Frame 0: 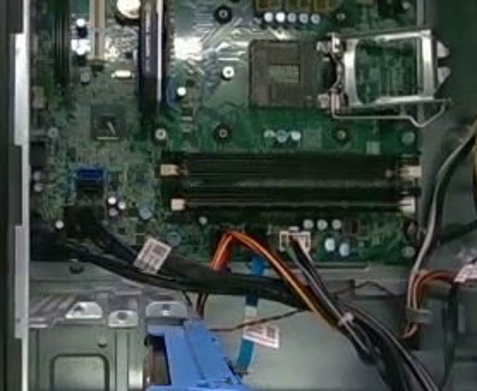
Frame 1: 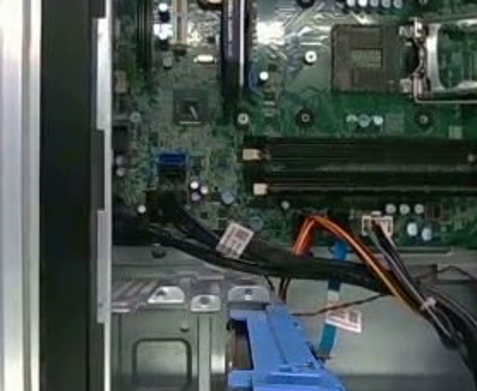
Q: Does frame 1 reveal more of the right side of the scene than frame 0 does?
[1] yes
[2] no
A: [2]
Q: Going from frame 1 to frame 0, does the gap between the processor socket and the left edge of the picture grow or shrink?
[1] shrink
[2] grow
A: [1]
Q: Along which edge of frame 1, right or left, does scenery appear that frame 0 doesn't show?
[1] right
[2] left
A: [2]
